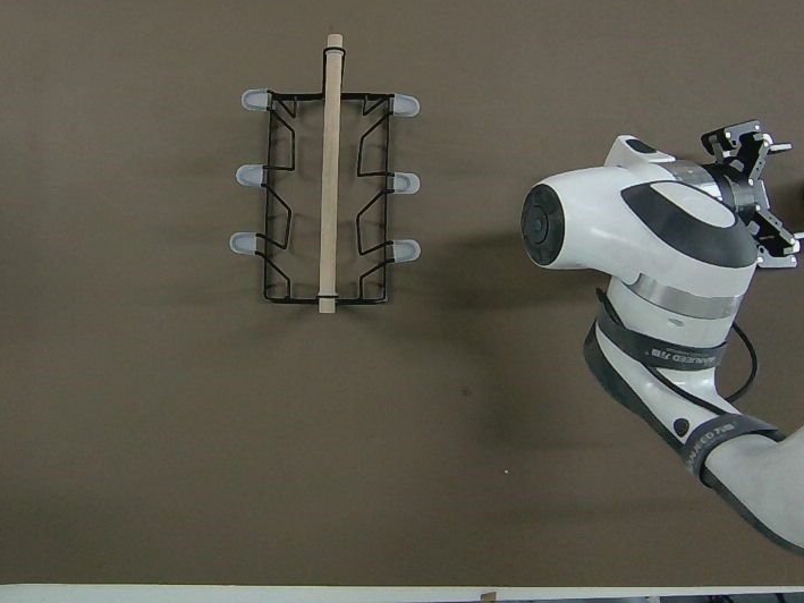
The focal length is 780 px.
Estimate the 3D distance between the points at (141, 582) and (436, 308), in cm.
42.2
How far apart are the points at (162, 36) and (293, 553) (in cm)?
57.9
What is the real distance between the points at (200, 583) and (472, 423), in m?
0.331
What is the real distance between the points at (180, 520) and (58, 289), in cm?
27.8
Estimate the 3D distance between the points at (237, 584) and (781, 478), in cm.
55.8
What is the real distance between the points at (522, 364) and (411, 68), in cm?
34.8
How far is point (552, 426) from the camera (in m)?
0.831
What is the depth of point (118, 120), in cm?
87.3
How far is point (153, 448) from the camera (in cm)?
82.6
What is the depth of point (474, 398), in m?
0.837
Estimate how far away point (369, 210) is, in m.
0.852
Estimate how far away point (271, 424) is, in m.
0.830
